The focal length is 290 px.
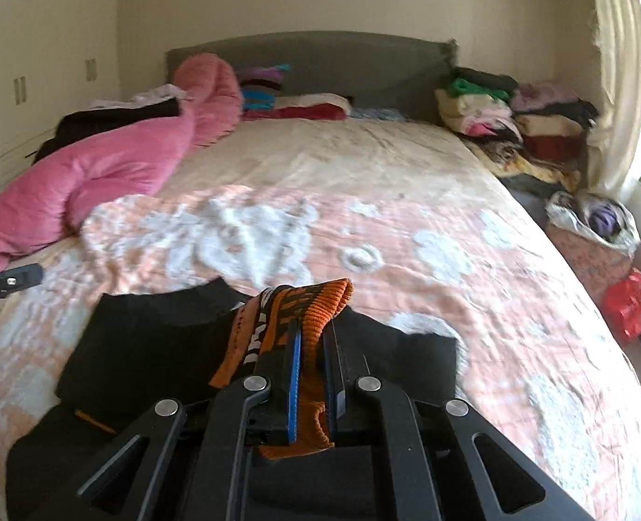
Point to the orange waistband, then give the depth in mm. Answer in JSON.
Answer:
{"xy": [313, 309], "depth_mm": 124}

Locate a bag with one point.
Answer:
[597,226]

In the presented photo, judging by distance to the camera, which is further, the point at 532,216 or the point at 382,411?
the point at 532,216

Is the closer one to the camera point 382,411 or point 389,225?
point 382,411

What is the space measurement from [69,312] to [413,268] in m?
0.499

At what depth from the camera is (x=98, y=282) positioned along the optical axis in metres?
0.328

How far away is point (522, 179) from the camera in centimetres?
118.4

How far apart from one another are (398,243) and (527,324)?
239 mm

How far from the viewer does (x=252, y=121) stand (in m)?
1.447

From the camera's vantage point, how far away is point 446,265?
39.7 cm

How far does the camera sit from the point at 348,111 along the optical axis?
60.66 inches

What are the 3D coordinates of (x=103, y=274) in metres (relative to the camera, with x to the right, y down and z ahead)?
(-0.328, 0.022, 0.340)

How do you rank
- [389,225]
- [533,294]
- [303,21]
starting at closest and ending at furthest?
[533,294] → [389,225] → [303,21]

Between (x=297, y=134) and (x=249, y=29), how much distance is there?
1339 millimetres

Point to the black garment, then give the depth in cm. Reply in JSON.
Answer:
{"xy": [150, 337], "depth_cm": 25.3}

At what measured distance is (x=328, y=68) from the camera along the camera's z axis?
1541 millimetres

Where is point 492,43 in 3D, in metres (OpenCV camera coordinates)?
(1.317, -1.620, 1.377)

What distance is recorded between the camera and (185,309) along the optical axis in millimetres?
292

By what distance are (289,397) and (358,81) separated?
1931 millimetres

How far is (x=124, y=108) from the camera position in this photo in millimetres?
639
